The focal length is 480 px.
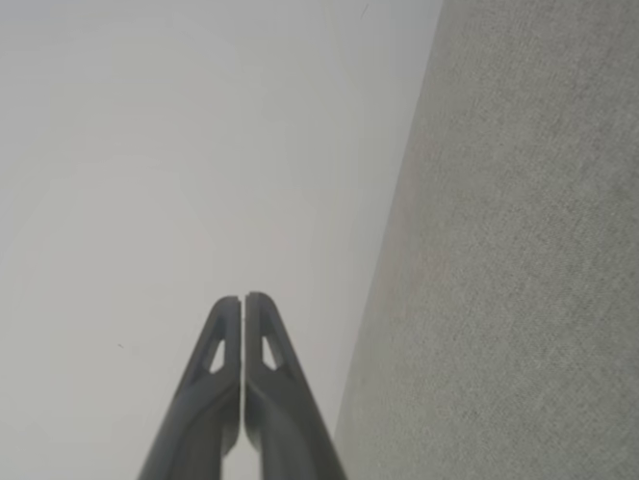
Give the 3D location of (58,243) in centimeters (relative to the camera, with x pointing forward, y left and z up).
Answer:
(53.3, 32.0, -0.6)

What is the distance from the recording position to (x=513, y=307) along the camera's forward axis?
0.241m

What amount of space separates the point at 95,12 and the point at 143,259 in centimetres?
28.8

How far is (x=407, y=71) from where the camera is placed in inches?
21.87

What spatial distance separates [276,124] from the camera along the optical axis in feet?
1.740

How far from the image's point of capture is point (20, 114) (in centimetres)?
45.5

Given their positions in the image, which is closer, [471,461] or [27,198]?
[471,461]

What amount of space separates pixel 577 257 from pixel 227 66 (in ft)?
1.304

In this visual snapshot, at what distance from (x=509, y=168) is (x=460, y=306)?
0.086 metres

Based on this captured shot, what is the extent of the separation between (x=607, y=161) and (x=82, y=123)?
1.553 feet

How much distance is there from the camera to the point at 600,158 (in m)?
0.190

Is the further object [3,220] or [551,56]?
[3,220]

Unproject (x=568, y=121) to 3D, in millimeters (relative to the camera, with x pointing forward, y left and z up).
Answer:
(207, -99, 48)

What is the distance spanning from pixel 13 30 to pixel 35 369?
44.6 cm

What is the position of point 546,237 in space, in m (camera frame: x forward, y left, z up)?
(0.219, -0.095, 0.001)

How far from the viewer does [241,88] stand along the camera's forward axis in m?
0.503

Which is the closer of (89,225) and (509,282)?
(509,282)

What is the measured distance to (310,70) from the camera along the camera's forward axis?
516mm

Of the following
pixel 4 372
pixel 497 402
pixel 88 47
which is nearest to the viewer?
pixel 497 402

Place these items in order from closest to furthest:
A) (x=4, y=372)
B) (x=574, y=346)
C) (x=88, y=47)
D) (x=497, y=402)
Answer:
1. (x=574, y=346)
2. (x=497, y=402)
3. (x=88, y=47)
4. (x=4, y=372)

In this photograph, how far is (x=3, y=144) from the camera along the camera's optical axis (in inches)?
18.28

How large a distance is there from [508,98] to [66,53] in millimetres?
418

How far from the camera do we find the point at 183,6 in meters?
0.452
